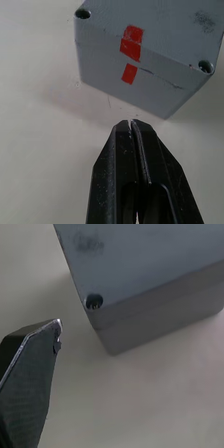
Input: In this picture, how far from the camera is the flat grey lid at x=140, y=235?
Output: It's about 4.9 in away.
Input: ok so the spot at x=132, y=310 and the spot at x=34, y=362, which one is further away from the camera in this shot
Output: Probably the spot at x=132, y=310.
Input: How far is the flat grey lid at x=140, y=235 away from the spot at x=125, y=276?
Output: My estimate is 0.9 in.
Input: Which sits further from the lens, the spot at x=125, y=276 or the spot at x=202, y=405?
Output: The spot at x=202, y=405 is more distant.
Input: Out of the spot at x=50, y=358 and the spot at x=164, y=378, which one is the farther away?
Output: The spot at x=164, y=378, I'd say.
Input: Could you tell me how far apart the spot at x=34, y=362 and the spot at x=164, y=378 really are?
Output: My estimate is 3.4 in.
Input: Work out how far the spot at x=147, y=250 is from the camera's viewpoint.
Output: Around 4.7 in.
